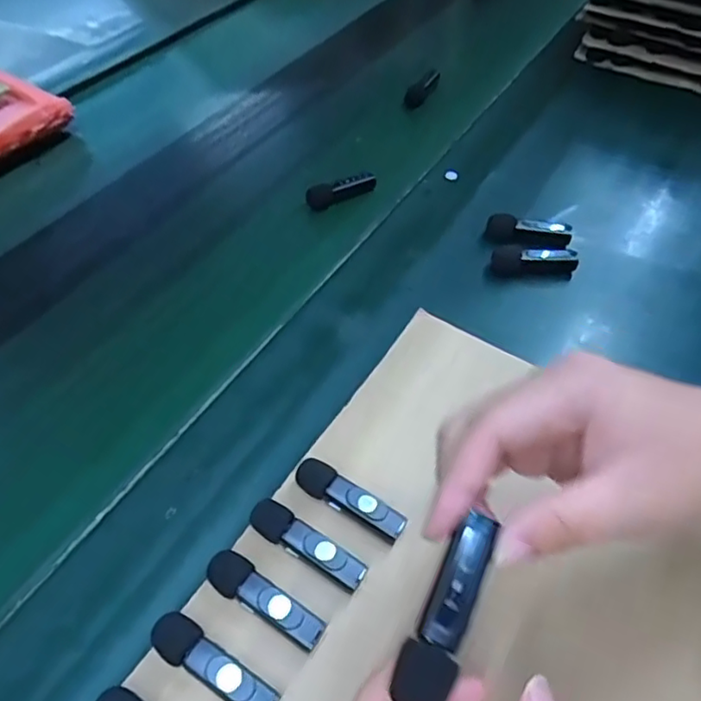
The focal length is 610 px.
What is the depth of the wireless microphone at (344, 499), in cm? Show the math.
Edges: (297, 467), (402, 530)
True size across the view ≈ 6.6 cm
Size in the image = √((402 − 297)² + (530 − 467)²) = 122 px
Depth = focal length × true size ÷ size in the image = 610 × 6.6 ÷ 122 = 33.0 cm
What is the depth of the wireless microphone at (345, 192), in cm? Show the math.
Edges: (306, 202), (376, 178)
True size across the view ≈ 6.5 cm
Size in the image = √((376 − 306)² + (202 − 178)²) = 74 px
Depth = focal length × true size ÷ size in the image = 610 × 6.5 ÷ 74 = 53.6 cm
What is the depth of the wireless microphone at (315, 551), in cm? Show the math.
Edges: (253, 508), (360, 584)
True size across the view ≈ 6.8 cm
Size in the image = √((360 − 253)² + (584 − 508)²) = 131 px
Depth = focal length × true size ÷ size in the image = 610 × 6.8 ÷ 131 = 31.7 cm
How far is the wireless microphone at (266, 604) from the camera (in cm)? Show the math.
Edges: (211, 559), (316, 644)
True size across the view ≈ 6.6 cm
Size in the image = √((316 − 211)² + (644 − 559)²) = 135 px
Depth = focal length × true size ÷ size in the image = 610 × 6.6 ÷ 135 = 29.8 cm
